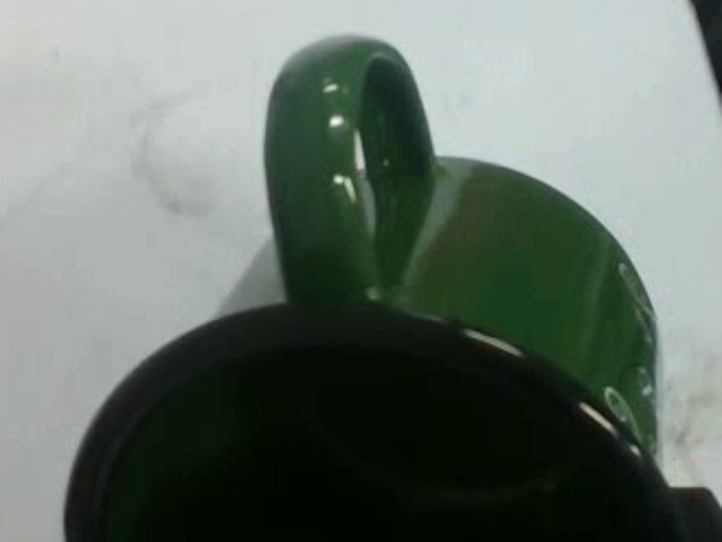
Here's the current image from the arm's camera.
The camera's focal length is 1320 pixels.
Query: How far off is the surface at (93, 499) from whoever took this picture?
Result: About 16.6 cm.
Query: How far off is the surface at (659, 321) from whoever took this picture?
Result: About 32.6 cm.
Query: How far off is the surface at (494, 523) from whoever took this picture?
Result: About 20.4 cm.
